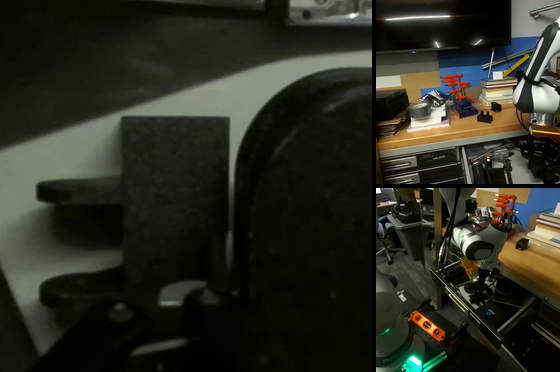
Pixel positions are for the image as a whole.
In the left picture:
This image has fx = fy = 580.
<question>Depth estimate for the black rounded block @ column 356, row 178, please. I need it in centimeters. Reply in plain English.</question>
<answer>The camera sees the black rounded block @ column 356, row 178 at a depth of 11.6 cm.</answer>
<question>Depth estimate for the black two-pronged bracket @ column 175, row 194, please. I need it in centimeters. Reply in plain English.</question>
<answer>The camera sees the black two-pronged bracket @ column 175, row 194 at a depth of 17.8 cm.</answer>
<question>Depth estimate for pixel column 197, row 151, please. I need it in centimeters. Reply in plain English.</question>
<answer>The camera sees pixel column 197, row 151 at a depth of 17.7 cm.</answer>
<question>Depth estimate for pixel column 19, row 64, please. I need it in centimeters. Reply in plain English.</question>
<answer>The camera sees pixel column 19, row 64 at a depth of 19.8 cm.</answer>
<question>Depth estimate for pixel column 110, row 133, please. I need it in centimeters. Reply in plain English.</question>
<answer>The camera sees pixel column 110, row 133 at a depth of 20.3 cm.</answer>
